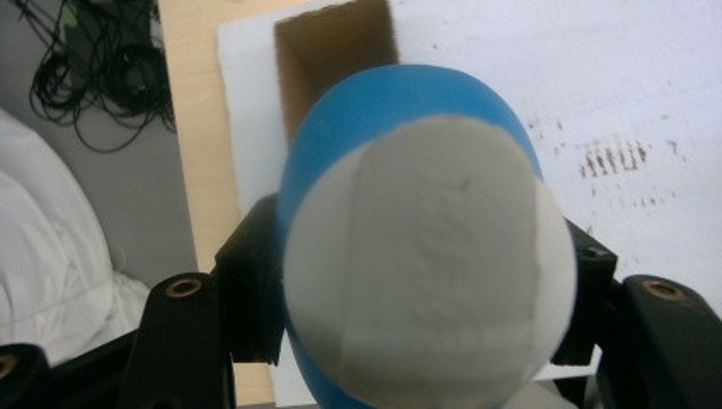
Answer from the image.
Compute the depth of pixel (223, 104) in camera coordinates. [inches]
Answer: Relative to the camera, pixel (223, 104) sits at a depth of 19.6 in.
Please verify whether the lens is less than 32 in from pixel (257, 374).
Answer: yes
Can you estimate how far pixel (257, 374) is from pixel (67, 338)? [inches]
Answer: As the crow flies, pixel (67, 338) to pixel (257, 374) is 42.9 in.
